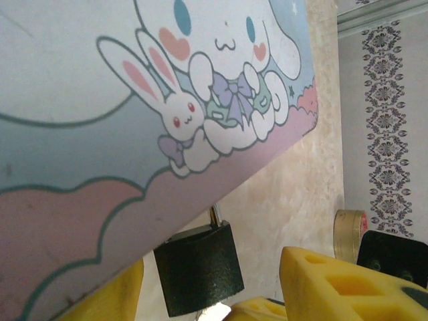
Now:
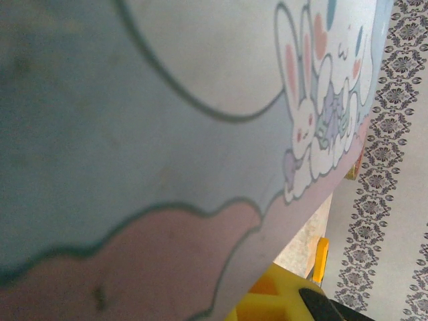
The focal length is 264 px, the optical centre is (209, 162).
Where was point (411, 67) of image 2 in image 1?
[395, 150]
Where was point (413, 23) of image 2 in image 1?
[386, 114]
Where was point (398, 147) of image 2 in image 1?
[405, 228]
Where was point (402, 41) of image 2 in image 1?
[380, 129]
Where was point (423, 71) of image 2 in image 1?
[408, 154]
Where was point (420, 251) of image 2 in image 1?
out of view
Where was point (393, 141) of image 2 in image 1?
[398, 222]
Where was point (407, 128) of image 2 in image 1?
[409, 208]
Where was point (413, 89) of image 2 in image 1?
[403, 170]
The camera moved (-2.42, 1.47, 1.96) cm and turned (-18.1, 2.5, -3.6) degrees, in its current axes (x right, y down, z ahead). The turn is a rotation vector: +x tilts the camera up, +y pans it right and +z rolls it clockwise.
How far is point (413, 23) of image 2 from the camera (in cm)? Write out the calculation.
Same point in image 1: (386, 114)
Lens distortion: small
Without the rotation = (386, 114) rotated by (18.1, -2.5, 3.6) degrees = (393, 35)
Parallax in x = 393 - 413 = -20 px
Pixels from centre = 393 - 209 = 184 px
Depth = (focal length * move right - pixels from centre * move ahead) / parallax = (264 * (-2.42) - 184 * 1.96) / (-20) = (-638.88 - 360.64) / (-20) = -999.52 / (-20) = 50.0 cm
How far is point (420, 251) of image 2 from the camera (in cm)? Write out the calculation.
Same point in image 1: out of view, so can't triangulate
Depth ~ 52.7 cm
